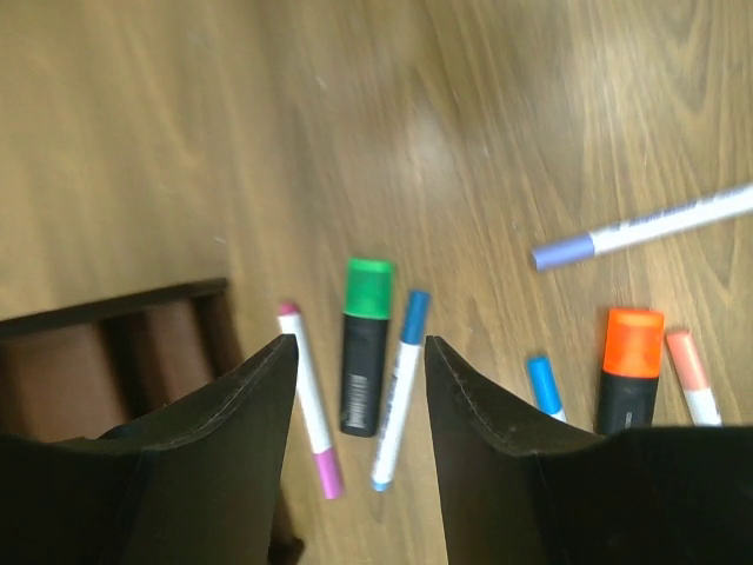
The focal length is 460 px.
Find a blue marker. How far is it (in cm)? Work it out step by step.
Location: (397, 394)
Edges: (380, 490), (421, 291)
Span in pixels = sqrt((421 - 380)^2 + (490 - 291)^2) = 203 px
Actual span ≈ 12.4 cm
Depth = focal length * actual span / span in pixels = 460 * 12.4 / 203 = 28.1 cm
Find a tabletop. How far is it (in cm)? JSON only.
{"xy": [494, 141], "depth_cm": 25.3}
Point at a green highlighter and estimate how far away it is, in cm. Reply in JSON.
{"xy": [366, 353], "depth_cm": 26.3}
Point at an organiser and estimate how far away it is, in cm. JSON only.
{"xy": [106, 341], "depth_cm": 22.2}
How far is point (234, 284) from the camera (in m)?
0.291
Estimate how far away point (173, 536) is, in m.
0.064
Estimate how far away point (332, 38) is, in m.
0.264
